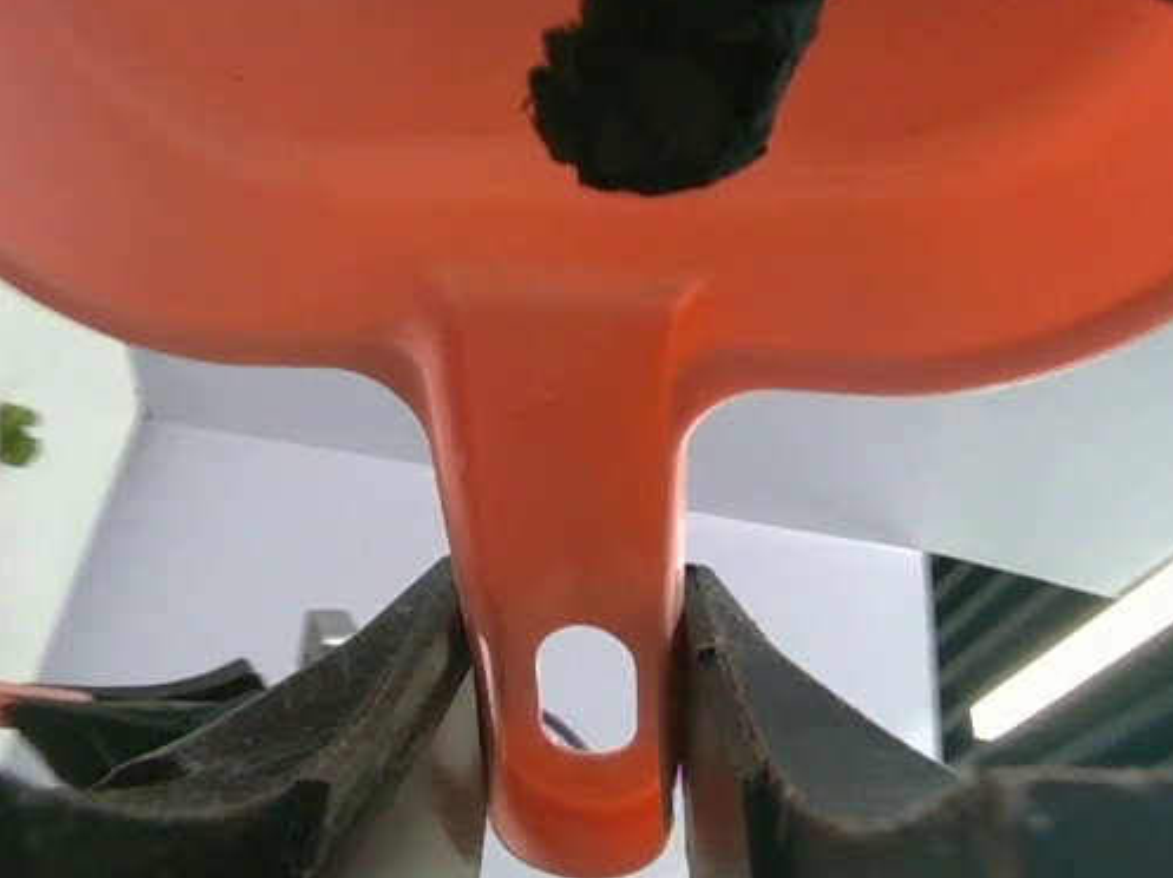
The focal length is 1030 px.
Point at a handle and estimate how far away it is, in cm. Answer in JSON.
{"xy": [555, 426], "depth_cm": 9.9}
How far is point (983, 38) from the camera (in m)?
0.097
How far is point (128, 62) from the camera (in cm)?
10.4
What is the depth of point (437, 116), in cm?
10.5
